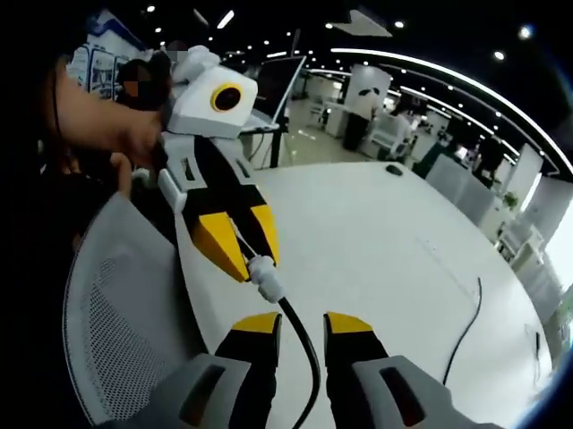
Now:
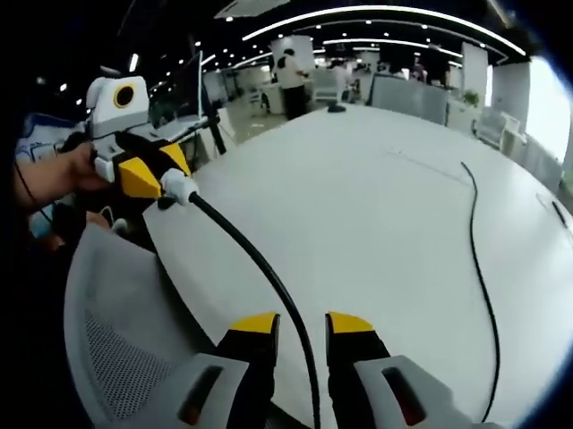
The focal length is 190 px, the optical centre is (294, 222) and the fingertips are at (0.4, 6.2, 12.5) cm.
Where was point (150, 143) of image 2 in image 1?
[240, 187]
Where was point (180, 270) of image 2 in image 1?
[196, 281]
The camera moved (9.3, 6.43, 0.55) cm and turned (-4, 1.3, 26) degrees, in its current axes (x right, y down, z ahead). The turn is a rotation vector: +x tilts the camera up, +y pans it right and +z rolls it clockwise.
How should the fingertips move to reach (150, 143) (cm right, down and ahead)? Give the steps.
In image 1: (240, 187)
Lens distortion: too large to triangulate
Estimated depth ≈ 13.8 cm
Right of the camera ≈ -14.6 cm
Down from the camera ≈ -8.0 cm
From the fingertips = (right, down, depth) - fingertips = (-14.6, -8.0, 13.8) - (0.4, 6.2, 12.5) = (-15.0, -14.2, 1.3) cm
Would the fingertips close on that exact spot? no
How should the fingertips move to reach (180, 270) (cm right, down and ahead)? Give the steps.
In image 1: (196, 281)
Lens distortion: too large to triangulate
Estimated depth ≈ 27.5 cm
Right of the camera ≈ -19.6 cm
Down from the camera ≈ 8.3 cm
From the fingertips = (right, down, depth) - fingertips = (-19.6, 8.3, 27.5) - (0.4, 6.2, 12.5) = (-20.0, 2.1, 15.0) cm
Would the fingertips close on that exact spot? no
